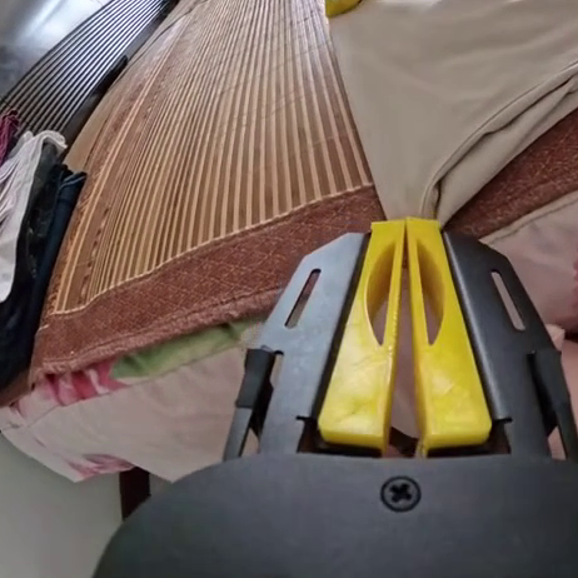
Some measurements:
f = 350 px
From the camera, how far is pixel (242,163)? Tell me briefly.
Around 447 millimeters.
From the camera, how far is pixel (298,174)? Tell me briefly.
Around 379 millimeters.
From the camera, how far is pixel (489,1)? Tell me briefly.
Around 273 millimeters.
